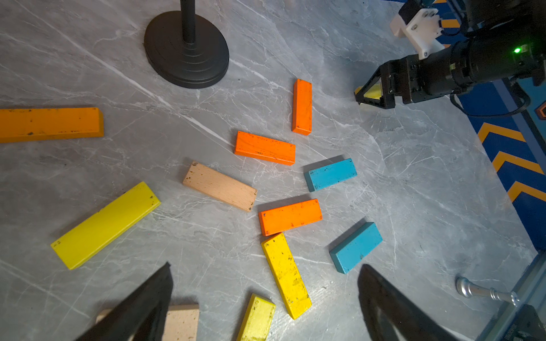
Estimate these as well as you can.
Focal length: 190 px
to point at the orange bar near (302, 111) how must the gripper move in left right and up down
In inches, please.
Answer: 2.3 to the right, 0.9 up
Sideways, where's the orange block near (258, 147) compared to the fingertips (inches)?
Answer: 0.5 to the left
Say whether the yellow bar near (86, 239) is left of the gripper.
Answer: yes
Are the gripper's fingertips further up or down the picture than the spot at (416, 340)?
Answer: up
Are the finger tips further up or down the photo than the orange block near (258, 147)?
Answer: down
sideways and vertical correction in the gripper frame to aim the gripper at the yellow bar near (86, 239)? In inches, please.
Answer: 6.8 to the left, 2.1 down
